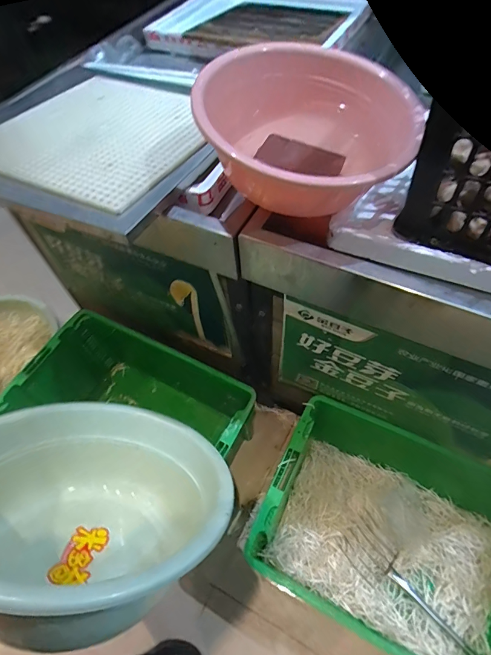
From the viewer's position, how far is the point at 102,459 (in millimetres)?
865

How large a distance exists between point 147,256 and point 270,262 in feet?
1.10

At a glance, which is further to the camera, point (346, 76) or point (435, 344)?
point (346, 76)

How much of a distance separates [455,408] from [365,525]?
0.51 metres

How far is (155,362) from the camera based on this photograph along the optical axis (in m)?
1.35

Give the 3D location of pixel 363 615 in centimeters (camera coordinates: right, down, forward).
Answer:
(30.3, 74.1, 96.9)

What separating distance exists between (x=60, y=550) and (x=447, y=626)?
3.173 ft

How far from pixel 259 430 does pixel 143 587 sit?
2.835 feet

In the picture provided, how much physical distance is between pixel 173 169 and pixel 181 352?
65.7cm

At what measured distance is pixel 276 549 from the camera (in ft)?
3.39

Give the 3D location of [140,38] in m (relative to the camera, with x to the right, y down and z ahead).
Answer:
(-0.328, -0.904, 1.180)

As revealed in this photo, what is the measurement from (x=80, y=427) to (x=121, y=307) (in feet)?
1.48

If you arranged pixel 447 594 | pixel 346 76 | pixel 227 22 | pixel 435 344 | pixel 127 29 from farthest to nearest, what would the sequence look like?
pixel 227 22, pixel 127 29, pixel 447 594, pixel 346 76, pixel 435 344

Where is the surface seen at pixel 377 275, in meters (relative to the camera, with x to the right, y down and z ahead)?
(0.200, -0.080, 0.574)

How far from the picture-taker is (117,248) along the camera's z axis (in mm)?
893

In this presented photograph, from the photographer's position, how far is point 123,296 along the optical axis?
3.676ft

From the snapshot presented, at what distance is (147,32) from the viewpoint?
116.7 cm

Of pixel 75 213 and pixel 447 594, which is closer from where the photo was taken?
pixel 75 213

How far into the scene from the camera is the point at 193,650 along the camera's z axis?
986 millimetres

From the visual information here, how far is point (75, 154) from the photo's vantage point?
2.448 feet

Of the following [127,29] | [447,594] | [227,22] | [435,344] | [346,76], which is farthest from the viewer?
[227,22]

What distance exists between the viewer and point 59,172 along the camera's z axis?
686 millimetres
